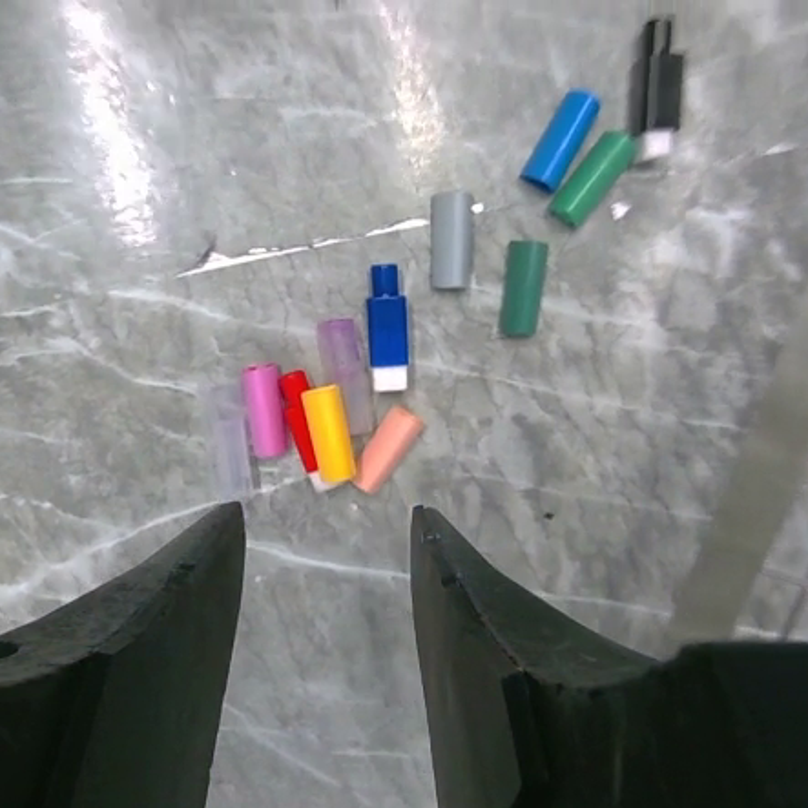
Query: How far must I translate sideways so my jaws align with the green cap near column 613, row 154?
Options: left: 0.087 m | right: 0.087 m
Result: right: 0.087 m
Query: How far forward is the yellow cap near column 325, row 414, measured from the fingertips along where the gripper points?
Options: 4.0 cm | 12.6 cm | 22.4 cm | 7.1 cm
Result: 7.1 cm
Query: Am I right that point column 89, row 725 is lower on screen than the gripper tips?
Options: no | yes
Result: yes
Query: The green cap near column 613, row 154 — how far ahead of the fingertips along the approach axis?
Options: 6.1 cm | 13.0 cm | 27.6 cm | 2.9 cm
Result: 13.0 cm
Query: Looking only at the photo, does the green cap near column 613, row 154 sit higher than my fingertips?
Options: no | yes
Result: yes
